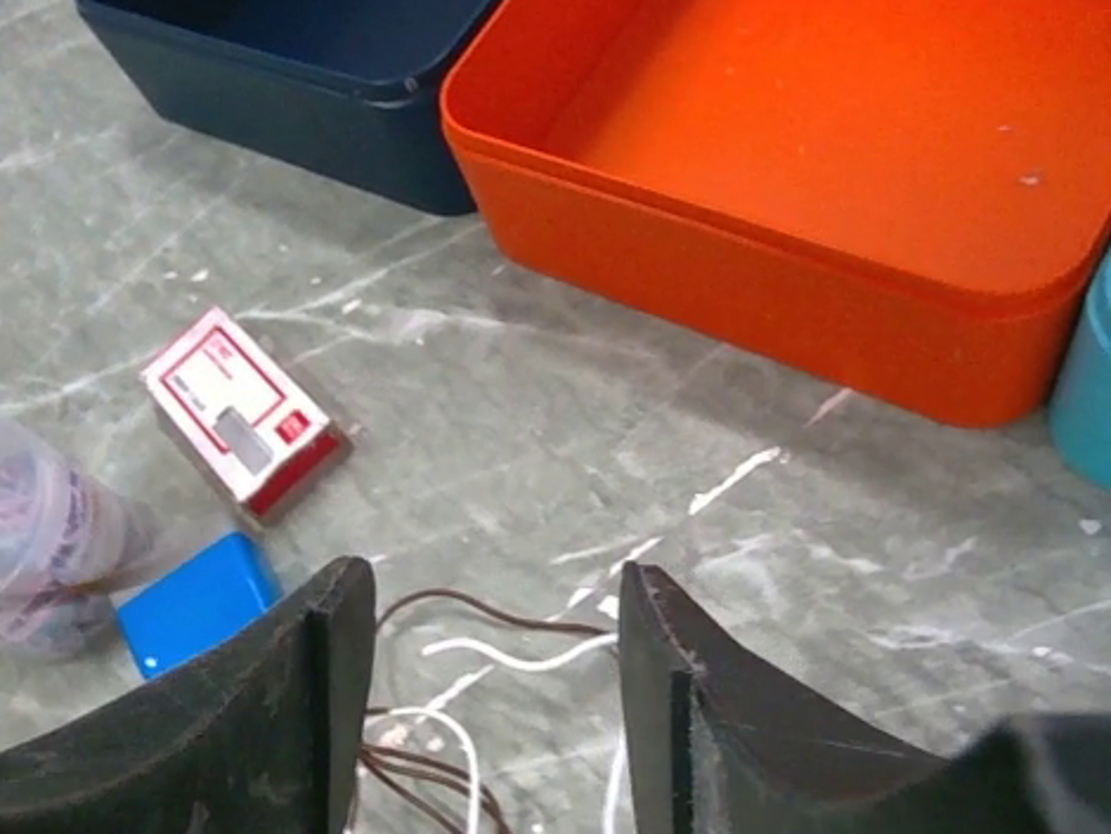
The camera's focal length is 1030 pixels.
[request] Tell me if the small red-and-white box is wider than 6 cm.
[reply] no
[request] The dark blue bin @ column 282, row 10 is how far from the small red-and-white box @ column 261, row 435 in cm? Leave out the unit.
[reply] 22.1
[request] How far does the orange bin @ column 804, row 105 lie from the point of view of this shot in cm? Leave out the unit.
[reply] 33.8
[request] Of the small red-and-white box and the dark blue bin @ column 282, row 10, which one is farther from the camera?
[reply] dark blue bin
